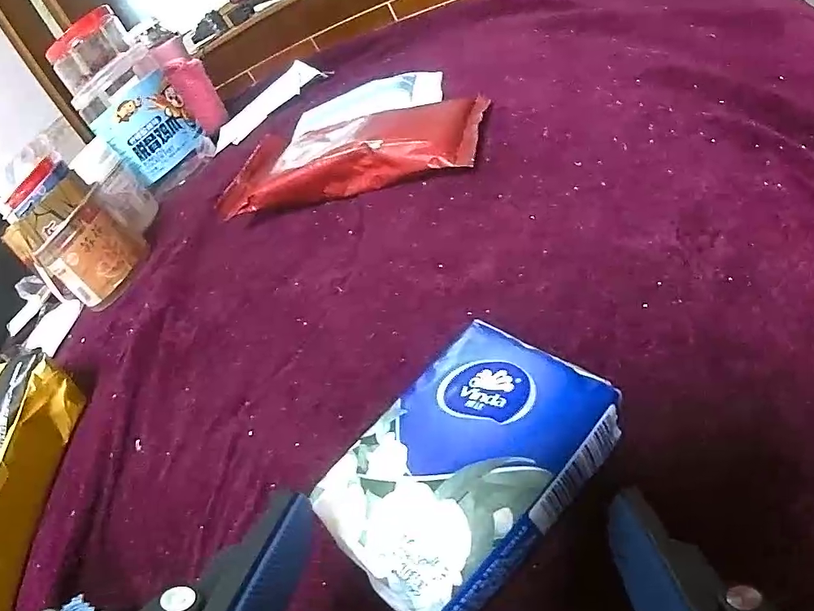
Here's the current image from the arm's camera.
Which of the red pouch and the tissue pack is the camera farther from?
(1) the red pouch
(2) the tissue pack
1
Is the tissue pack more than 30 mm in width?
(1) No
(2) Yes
2
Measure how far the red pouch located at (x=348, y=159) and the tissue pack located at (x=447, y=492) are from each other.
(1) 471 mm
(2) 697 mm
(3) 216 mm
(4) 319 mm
3
